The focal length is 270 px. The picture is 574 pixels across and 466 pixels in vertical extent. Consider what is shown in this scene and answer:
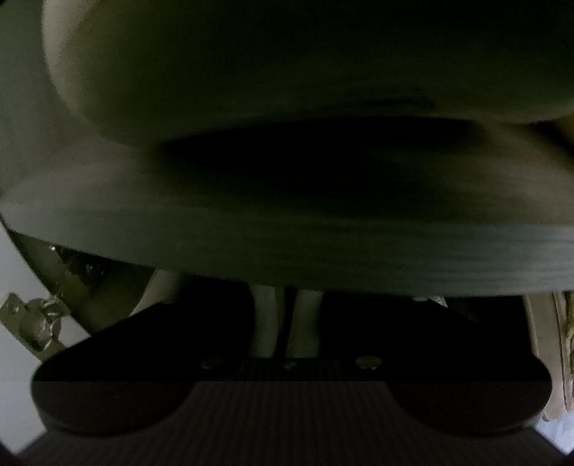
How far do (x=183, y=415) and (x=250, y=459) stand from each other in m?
0.017

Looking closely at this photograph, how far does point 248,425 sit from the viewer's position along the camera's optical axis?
0.039 m

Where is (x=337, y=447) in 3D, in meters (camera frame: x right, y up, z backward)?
(0.007, -0.036, -0.034)

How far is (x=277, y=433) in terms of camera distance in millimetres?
38

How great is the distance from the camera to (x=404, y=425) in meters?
0.037

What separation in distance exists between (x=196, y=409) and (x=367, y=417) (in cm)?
3.4

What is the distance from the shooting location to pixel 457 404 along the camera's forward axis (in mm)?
39

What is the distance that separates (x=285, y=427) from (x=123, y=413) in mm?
33

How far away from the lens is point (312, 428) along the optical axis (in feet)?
0.127

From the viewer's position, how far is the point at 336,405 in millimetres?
44

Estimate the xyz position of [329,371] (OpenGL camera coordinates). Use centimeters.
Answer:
(0.8, -3.1, -5.5)

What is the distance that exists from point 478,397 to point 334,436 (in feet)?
0.109

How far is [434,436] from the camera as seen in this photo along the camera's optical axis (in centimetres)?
3.3

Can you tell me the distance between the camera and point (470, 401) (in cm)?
3.9

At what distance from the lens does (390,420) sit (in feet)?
0.128

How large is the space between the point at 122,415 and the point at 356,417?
0.153 feet

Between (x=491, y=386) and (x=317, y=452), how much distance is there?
0.042 m

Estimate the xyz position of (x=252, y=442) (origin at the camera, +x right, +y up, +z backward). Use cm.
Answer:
(-0.7, -3.6, -3.5)
